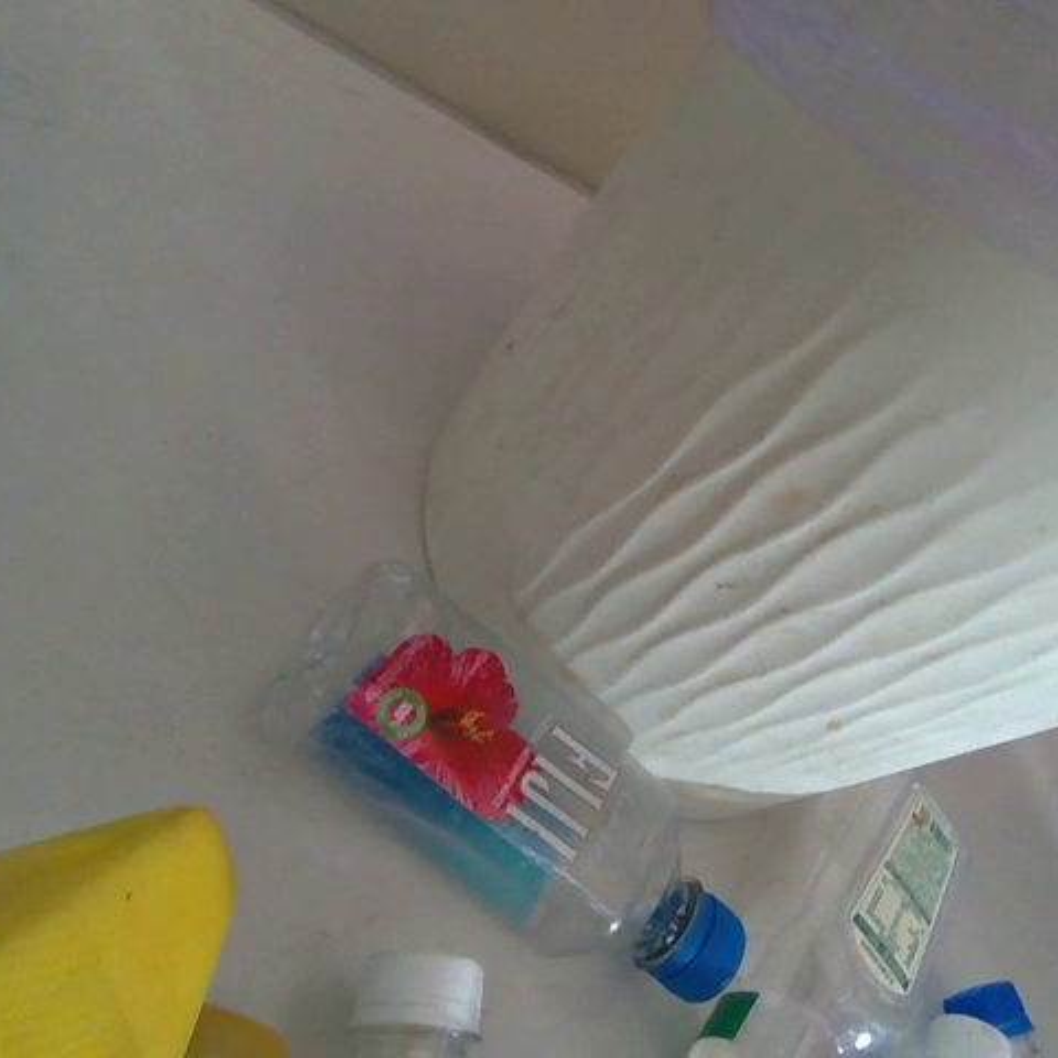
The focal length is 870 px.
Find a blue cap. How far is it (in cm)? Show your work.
Pixel: (699, 968)
Edge pixels: (675, 995), (735, 913)
Size in pixels = √((735 - 675)² + (995 - 913)²) = 102 px
Physical size ≈ 3.0 cm
Depth = focal length × physical size / size in pixels = 870 × 3.0 / 102 = 25.6 cm
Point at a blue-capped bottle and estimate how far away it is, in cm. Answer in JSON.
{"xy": [463, 737], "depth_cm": 23.1}
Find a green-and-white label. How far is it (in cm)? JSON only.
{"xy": [900, 902], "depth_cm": 29.3}
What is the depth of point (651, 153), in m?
0.226
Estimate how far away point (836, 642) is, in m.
0.216
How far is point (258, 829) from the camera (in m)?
0.236
